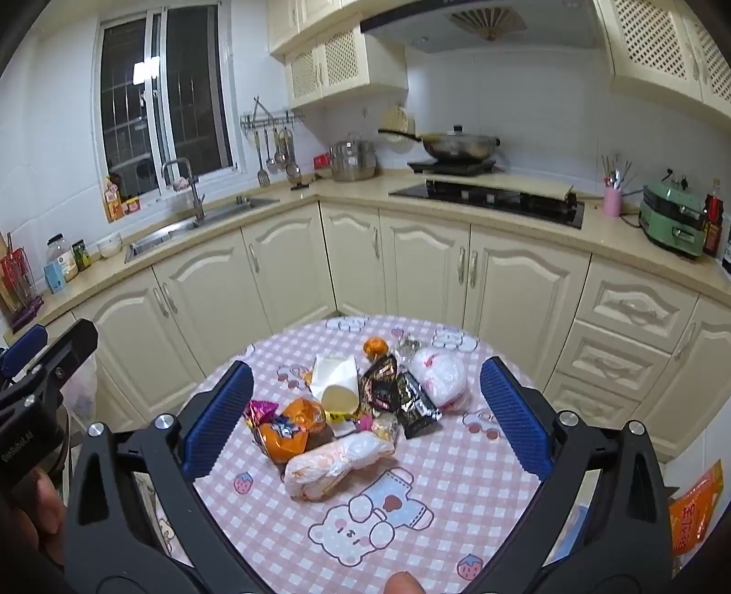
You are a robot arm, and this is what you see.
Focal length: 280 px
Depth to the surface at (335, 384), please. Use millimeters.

Estimated at 328mm.

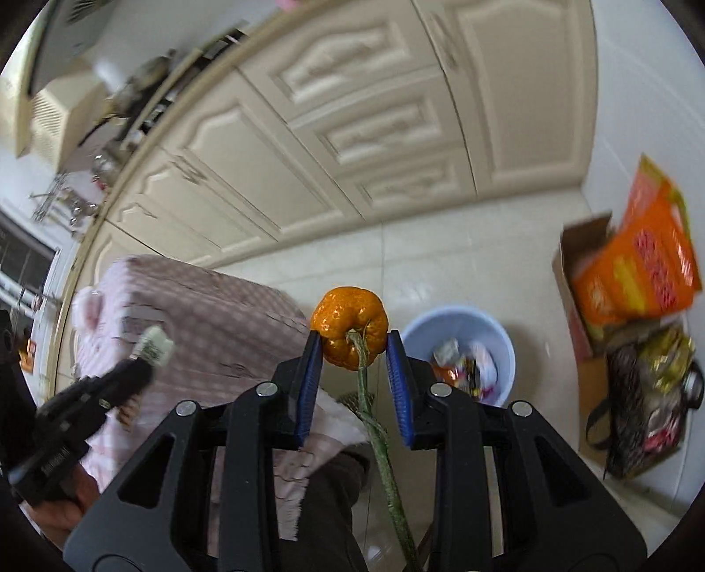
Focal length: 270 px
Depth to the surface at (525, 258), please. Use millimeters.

Estimated at 718mm.

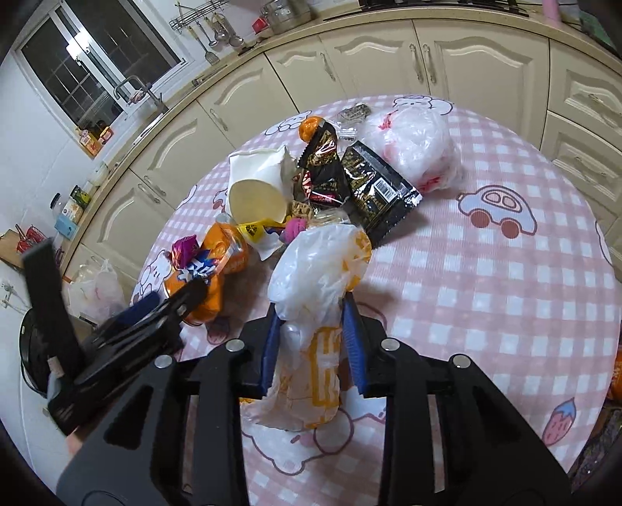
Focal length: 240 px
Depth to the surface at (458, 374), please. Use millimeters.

Estimated at 59mm.

